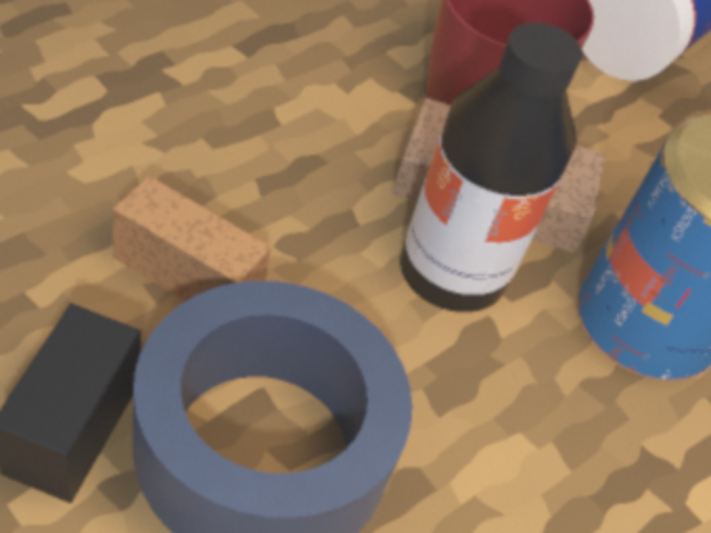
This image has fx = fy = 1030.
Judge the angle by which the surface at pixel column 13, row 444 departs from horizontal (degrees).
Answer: 89 degrees
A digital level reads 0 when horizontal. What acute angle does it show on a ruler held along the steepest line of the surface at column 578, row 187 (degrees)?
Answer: 0 degrees
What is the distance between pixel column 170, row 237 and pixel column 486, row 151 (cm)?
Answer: 14.4 centimetres
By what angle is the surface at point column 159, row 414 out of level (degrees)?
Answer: 0 degrees
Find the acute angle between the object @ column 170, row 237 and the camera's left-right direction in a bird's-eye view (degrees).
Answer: 30 degrees
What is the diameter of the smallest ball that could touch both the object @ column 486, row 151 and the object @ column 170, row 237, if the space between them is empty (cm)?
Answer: 7.3 centimetres
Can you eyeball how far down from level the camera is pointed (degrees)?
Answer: 49 degrees
